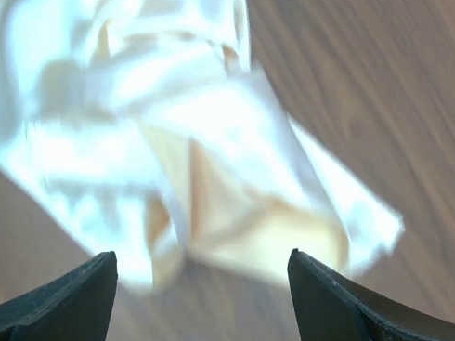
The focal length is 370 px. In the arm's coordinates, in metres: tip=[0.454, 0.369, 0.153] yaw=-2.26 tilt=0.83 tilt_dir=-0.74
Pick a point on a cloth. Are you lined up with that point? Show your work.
Cloth: pixel (120, 102)
Spot straight below the gripper: (195, 233)
Error right in the image ~ -0.047 m
Error up in the image ~ 0.084 m
Image right, in the arm's axes = (cos(yaw), sin(yaw)) = (cos(-2.26), sin(-2.26)) = (-0.636, -0.772)
Image up, in the arm's axes = (-sin(yaw), cos(yaw)) = (0.772, -0.636)
Move = error right * image right + error up * image up = -0.047 * (-0.636, -0.772) + 0.084 * (0.772, -0.636) = (0.095, -0.017) m
Goal = tip + move = (0.454, 0.369) + (0.095, -0.017) = (0.549, 0.352) m
Distance to move = sqrt(0.095**2 + (-0.017)**2) = 0.097 m
Lined up (within 0.02 m)? 0.097 >= 0.02, so no
